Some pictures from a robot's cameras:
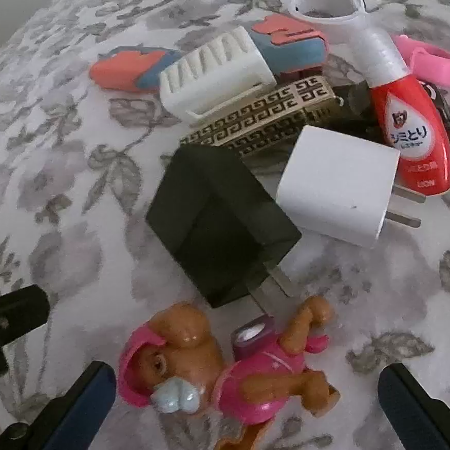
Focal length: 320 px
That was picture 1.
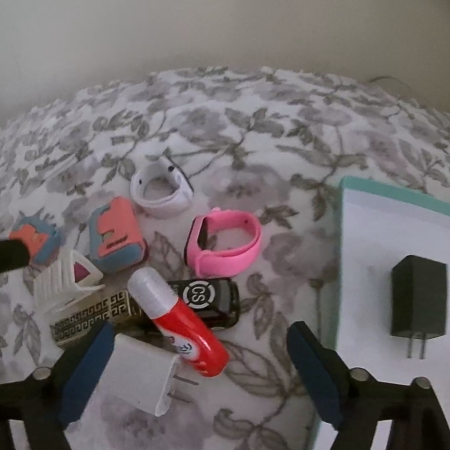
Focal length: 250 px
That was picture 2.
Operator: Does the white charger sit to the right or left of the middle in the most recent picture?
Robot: Left
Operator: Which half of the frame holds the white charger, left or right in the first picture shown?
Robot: Right
